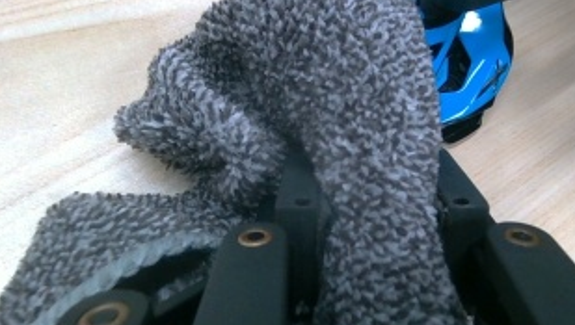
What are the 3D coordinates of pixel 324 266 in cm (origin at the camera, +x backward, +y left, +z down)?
(-6.4, -0.6, 1.6)

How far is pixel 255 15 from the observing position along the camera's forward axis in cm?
7.6

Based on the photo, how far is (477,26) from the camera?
0.119 meters

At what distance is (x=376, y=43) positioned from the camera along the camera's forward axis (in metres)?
0.068

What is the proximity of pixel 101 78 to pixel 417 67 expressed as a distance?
0.093 meters

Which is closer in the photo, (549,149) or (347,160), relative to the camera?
(347,160)

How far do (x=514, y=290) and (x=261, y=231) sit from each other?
0.124ft

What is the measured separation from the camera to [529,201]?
13.2cm

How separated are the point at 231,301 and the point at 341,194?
2.3 cm

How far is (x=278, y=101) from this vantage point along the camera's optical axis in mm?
78

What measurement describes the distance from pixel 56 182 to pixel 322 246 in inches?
3.09

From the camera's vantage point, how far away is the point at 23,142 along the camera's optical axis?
112 millimetres

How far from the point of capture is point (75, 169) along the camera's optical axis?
0.366ft

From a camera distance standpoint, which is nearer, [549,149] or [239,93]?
[239,93]

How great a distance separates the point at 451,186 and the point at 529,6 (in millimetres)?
140

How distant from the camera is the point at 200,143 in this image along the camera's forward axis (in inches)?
3.32

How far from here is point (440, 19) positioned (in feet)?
0.384

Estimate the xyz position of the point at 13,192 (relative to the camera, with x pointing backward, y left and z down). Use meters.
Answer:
(-0.108, 0.068, 0.007)

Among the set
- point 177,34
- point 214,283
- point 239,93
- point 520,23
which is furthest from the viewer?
point 520,23

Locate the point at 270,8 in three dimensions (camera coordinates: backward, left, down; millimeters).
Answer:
(-75, 3, -29)

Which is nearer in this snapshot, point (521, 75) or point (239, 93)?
point (239, 93)

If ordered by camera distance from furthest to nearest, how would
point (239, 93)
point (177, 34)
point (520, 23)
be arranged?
point (520, 23)
point (177, 34)
point (239, 93)

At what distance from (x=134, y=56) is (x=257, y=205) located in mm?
70
